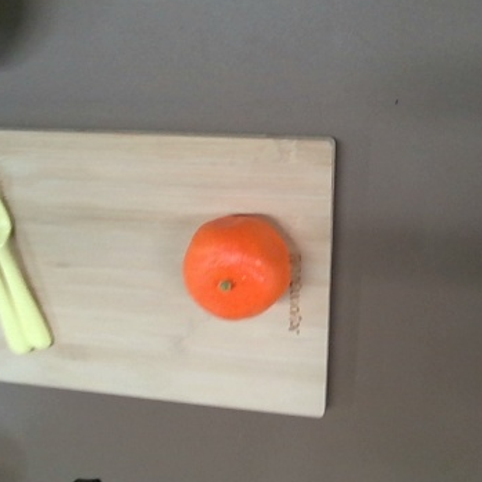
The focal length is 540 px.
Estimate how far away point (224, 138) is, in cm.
37.2
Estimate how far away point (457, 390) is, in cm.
45.6
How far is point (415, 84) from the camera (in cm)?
34.9
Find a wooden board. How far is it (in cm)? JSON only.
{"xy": [108, 207], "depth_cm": 41.2}
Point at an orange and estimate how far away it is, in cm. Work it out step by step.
Position in the image: (238, 260)
Endpoints: (184, 266), (290, 266)
Size in the image = 290 − 184 = 106 px
Physical size ≈ 7.3 cm
Depth = focal length × physical size / size in the image = 540 × 7.3 / 106 = 37.2 cm
